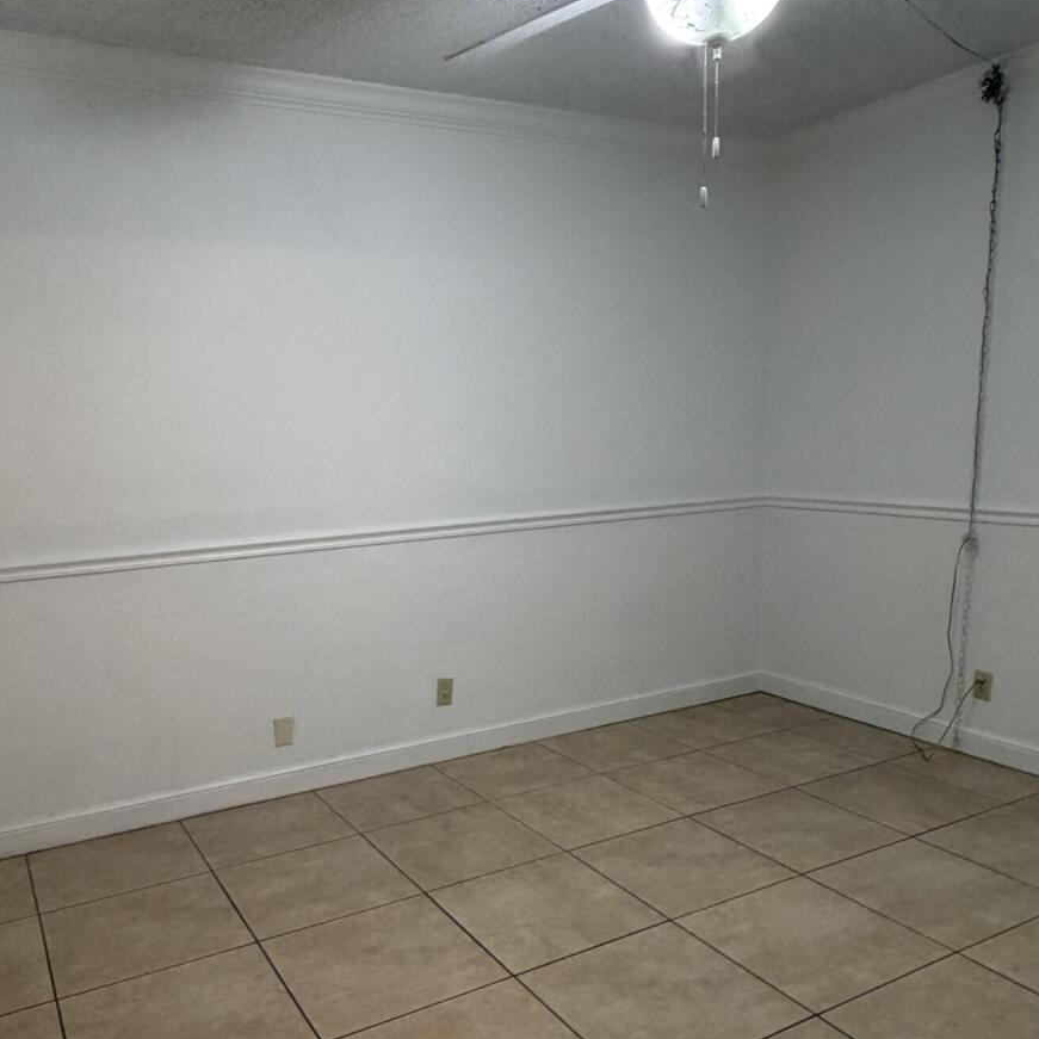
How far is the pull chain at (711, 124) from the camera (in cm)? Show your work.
Edge pixels: (711, 41), (707, 207)
Physical size ≈ 34.4 cm
Size in pixels = sqrt((711 - 707)^2 + (207 - 41)^2) = 166 px
Focal length ≈ 960 px
Distance = focal length * physical size / size in pixels = 960 * 34.4 / 166 = 198.9 cm
